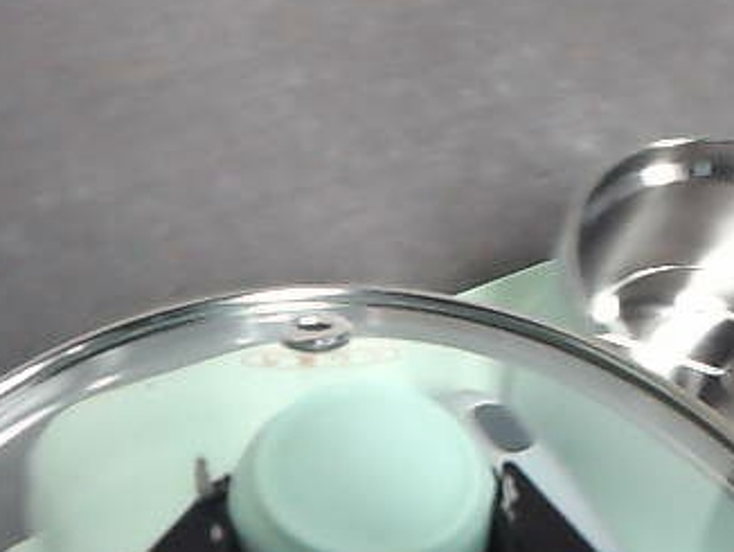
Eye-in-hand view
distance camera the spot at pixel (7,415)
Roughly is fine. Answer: About 16 cm
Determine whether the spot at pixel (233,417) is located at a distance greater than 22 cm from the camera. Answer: Nope
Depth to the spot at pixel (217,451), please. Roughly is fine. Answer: About 17 cm
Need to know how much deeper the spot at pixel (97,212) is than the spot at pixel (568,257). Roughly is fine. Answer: About 16 cm
